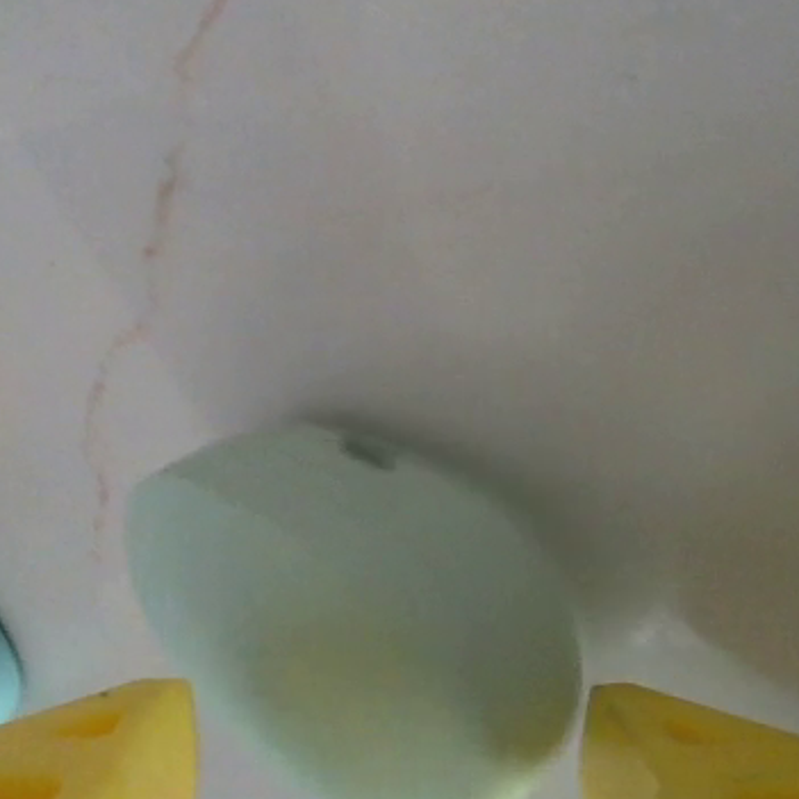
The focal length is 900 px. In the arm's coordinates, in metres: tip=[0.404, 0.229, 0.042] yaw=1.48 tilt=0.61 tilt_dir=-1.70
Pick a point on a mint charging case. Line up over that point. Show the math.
Mint charging case: at (349, 622)
Where the gripper would land: (390, 725)
Error right in the image ≈ -0.002 m
Error up in the image ≈ 0.016 m
Image right, in the arm's axes = (cos(yaw), sin(yaw)) = (cos(1.48), sin(1.48)) = (0.091, 0.996)
Image up, in the arm's axes = (-sin(yaw), cos(yaw)) = (-0.996, 0.091)
Move = error right * image right + error up * image up = -0.002 * (0.091, 0.996) + 0.016 * (-0.996, 0.091) = (-0.016, -0.001) m
New position = tip + move = (0.404, 0.229) + (-0.016, -0.001) = (0.388, 0.228) m
Distance to move = sqrt((-0.016)^2 + (-0.001)^2) = 0.016 m
Already lined up (within 0.02 m)? 0.016 < 0.02, so yes
